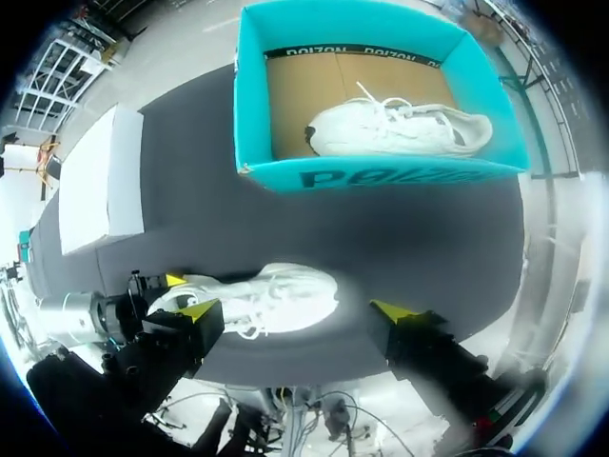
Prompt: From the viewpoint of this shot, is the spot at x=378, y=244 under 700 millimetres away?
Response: yes

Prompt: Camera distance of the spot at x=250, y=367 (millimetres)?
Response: approximately 342 millimetres

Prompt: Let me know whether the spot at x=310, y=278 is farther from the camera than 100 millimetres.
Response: yes

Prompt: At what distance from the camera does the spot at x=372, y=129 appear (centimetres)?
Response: approximately 22 centimetres

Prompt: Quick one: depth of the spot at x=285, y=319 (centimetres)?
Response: approximately 25 centimetres

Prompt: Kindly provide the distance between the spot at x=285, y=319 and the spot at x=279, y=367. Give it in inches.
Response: approximately 7 inches

